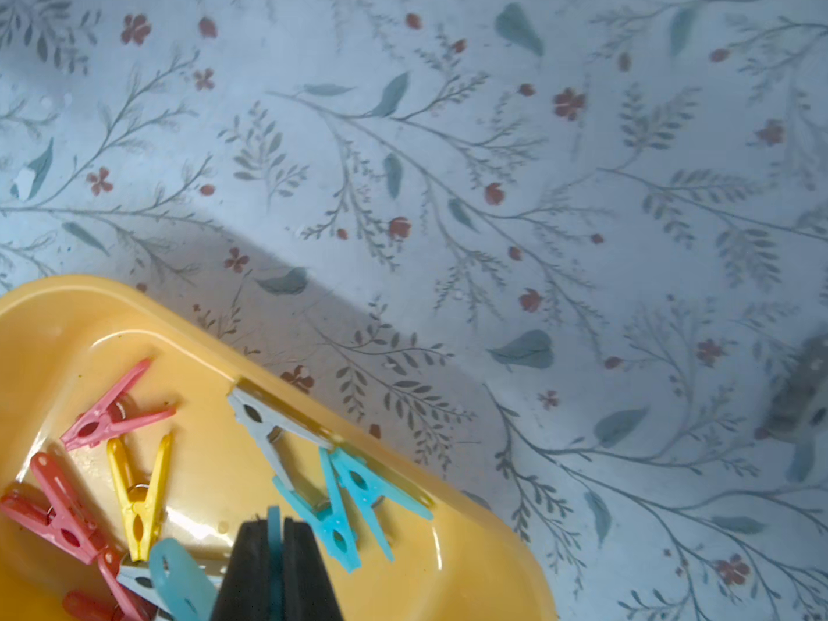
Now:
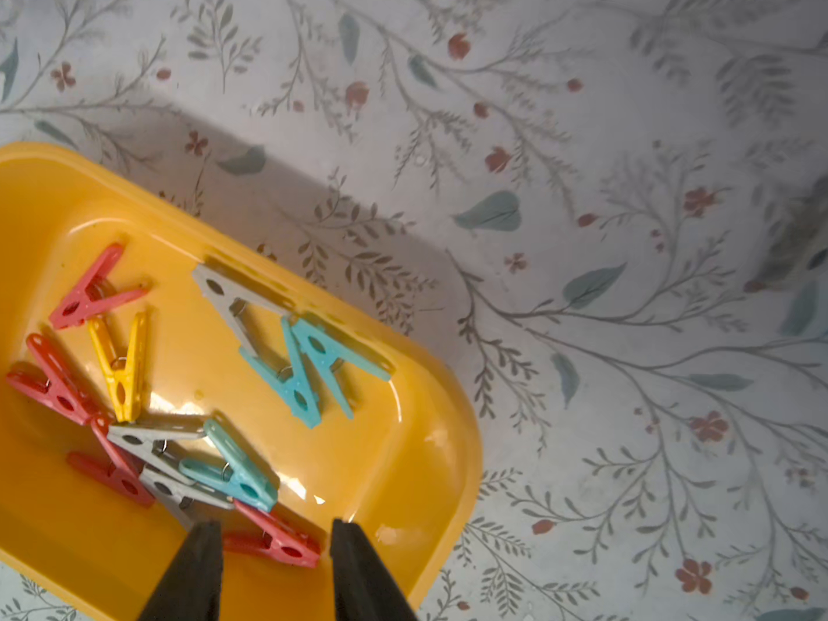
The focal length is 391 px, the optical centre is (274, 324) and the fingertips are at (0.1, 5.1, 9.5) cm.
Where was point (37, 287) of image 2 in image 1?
[50, 400]
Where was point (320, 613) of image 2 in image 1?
out of view
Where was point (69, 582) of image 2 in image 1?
out of view
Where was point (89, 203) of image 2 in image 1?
[120, 317]
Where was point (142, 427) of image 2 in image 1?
[158, 567]
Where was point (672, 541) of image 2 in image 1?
out of view
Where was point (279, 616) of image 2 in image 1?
out of view
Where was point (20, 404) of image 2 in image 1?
[14, 536]
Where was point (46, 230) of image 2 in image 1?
[69, 340]
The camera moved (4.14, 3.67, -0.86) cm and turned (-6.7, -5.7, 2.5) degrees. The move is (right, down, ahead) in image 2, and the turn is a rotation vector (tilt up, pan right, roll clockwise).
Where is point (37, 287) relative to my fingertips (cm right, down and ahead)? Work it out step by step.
Match in image 1: (50, 400)
Lens distortion: small, but non-square pixels can throw off triangulation
Depth by eye: about 22.4 cm
Right of the camera = (x - centre x) * depth / focal length = (37 - 274) * 22.4 / 391 = -13.6 cm
Down from the camera = (y - centre y) * depth / focal length = (287 - 324) * 22.4 / 391 = -2.1 cm
Offset = (right, down, depth) - fingertips = (-13.6, -2.1, 22.4) - (0.1, 5.1, 9.5) = (-13.7, -7.2, 12.9) cm
Is that point where the fingertips would close? no
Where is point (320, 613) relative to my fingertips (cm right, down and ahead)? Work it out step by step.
Match in image 1: out of view, so can't triangulate
Depth by eye: about 21.1 cm
Right of the camera: about 2.5 cm
Down from the camera: about 14.6 cm
Offset = (right, down, depth) - fingertips = (2.5, 14.6, 21.1) - (0.1, 5.1, 9.5) = (2.4, 9.5, 11.6) cm
Is that point where the fingertips would close? no
